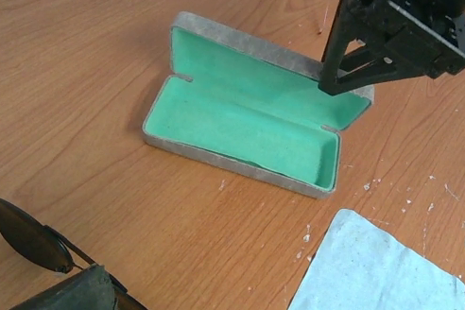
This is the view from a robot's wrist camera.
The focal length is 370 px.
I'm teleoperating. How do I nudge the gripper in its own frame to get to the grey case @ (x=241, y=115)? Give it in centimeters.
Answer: 4.1cm left, 3.4cm down, 23.9cm forward
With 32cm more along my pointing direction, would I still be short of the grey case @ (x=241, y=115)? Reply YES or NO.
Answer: NO
